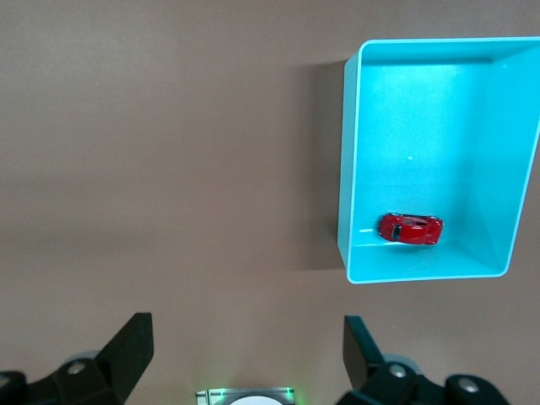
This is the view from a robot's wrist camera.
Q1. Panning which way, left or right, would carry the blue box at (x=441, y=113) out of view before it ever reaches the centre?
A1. left

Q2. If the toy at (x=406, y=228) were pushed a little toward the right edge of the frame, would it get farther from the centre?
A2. yes

